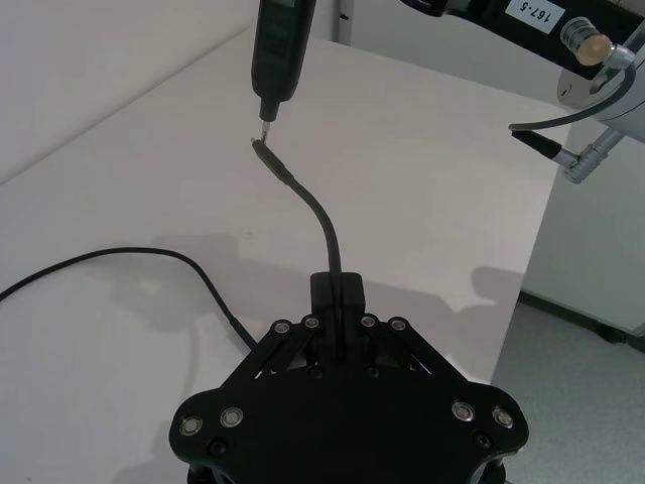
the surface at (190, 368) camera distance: 11.5 inches
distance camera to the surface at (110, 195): 16.0 inches
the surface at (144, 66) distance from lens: 20.5 inches
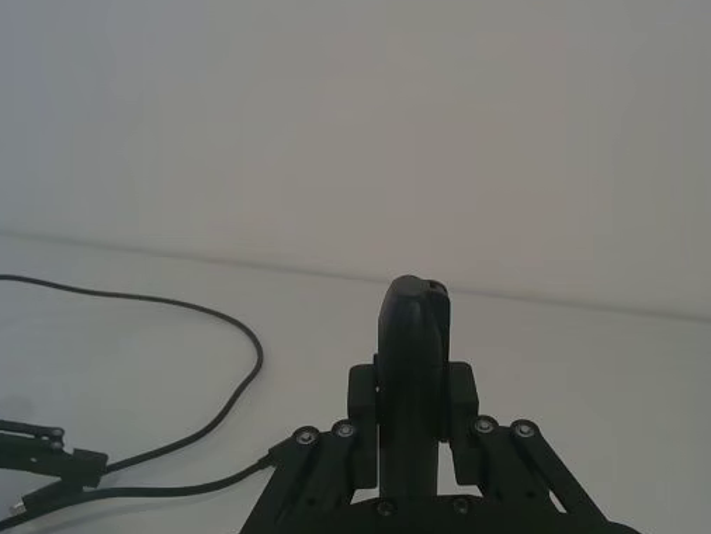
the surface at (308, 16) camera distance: 19.2 inches
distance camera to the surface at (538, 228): 20.2 inches
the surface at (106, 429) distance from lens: 14.1 inches
